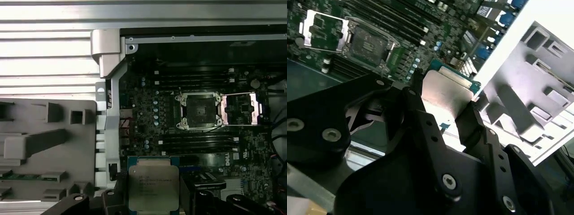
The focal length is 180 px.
* **camera proximity the dim motherboard seen at (x=147, y=112) vs the cpu seen at (x=153, y=192):** The cpu.
* **3D dist the dim motherboard seen at (x=147, y=112) to the cpu seen at (x=153, y=192):** 8.6 inches.
* **foreground pick, the surface at (x=210, y=31) vs the surface at (x=192, y=189):** The surface at (x=192, y=189).
* **farthest of the surface at (x=20, y=166) and the surface at (x=167, y=34):** The surface at (x=20, y=166).
* **distance from the surface at (x=192, y=189) to the surface at (x=20, y=166):** 15.0 inches.
* **distance camera to the surface at (x=257, y=58):** 12.8 inches.
* **the surface at (x=210, y=31) → the surface at (x=50, y=45) length:** 12.9 inches.
